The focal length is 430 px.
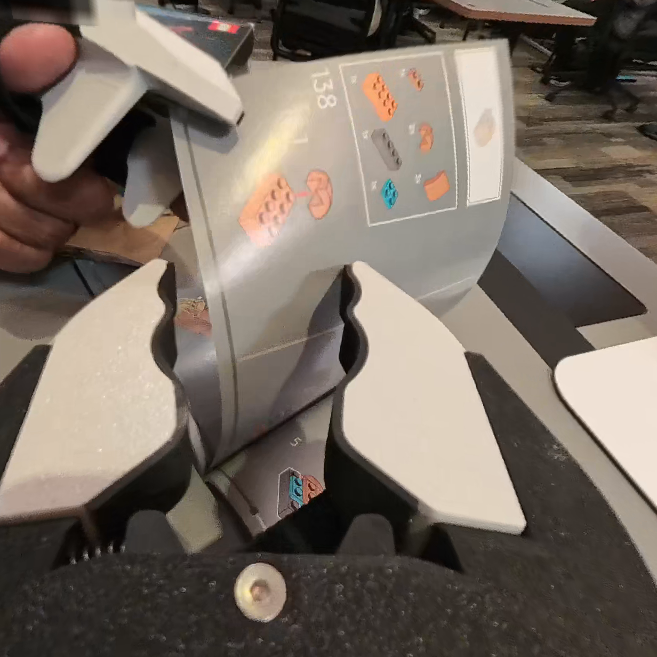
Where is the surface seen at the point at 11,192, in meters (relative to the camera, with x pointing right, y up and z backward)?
(-0.126, 0.054, -0.147)

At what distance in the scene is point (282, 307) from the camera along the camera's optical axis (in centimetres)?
14.1

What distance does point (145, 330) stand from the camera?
91 millimetres

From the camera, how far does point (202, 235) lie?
4.87 inches

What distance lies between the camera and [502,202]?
0.180 meters

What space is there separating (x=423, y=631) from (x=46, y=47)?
0.165m

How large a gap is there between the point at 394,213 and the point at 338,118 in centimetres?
3.8

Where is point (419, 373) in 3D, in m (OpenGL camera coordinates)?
(0.017, -0.008, -0.092)

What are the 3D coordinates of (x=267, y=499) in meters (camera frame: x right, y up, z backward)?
(-0.028, -0.070, -0.186)

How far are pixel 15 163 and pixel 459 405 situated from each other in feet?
0.566

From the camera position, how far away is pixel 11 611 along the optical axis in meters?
0.046

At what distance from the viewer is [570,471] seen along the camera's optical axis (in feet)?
0.257

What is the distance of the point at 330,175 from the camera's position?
14.2cm

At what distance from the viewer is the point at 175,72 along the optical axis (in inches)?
4.42

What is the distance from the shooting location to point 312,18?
1.889 meters
